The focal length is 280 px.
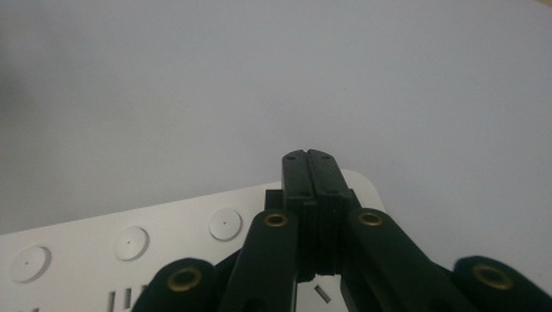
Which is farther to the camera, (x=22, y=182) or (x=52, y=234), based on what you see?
(x=22, y=182)

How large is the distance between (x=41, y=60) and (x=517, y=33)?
0.407 meters

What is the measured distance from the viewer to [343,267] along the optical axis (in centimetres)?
7.3

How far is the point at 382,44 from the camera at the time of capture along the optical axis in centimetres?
23.8

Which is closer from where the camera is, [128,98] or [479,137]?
[479,137]

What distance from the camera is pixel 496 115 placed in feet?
0.653

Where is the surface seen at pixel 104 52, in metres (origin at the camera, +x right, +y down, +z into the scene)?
(-0.146, -0.088, 0.240)

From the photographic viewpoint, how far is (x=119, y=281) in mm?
118

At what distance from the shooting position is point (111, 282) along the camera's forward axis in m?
0.118

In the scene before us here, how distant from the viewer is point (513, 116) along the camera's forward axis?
0.198 m

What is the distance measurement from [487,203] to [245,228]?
14.4cm

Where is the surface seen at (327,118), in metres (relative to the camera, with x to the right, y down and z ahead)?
(0.037, -0.026, 0.200)

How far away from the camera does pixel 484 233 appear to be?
0.157 metres

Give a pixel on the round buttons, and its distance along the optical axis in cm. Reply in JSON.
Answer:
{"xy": [224, 224], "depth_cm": 12.8}

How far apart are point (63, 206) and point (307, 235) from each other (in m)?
0.167

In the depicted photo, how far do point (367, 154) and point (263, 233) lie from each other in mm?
137

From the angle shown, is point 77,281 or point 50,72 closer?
point 77,281

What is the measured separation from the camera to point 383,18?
25.7 centimetres
